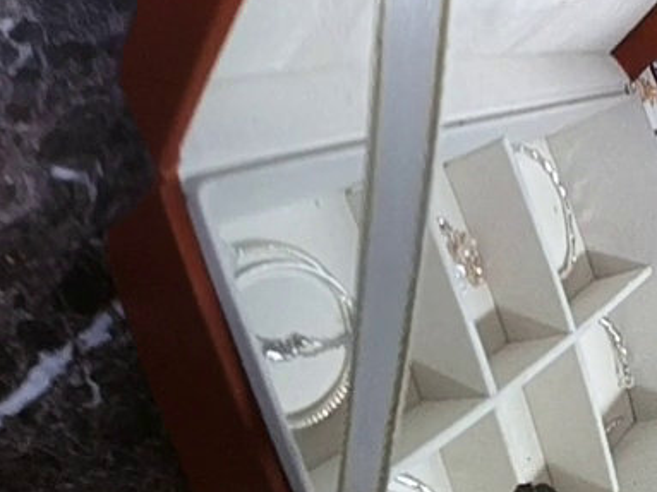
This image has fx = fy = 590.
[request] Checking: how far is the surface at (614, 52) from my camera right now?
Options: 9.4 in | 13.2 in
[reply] 9.4 in
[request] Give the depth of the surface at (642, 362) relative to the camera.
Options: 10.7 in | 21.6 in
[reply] 10.7 in
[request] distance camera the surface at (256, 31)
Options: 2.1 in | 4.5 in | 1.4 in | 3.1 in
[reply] 4.5 in
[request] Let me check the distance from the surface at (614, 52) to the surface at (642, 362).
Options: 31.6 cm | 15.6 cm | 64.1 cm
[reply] 15.6 cm
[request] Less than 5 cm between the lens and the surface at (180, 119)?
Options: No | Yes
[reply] No
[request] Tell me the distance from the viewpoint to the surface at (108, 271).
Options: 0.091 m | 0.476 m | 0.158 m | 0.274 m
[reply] 0.158 m
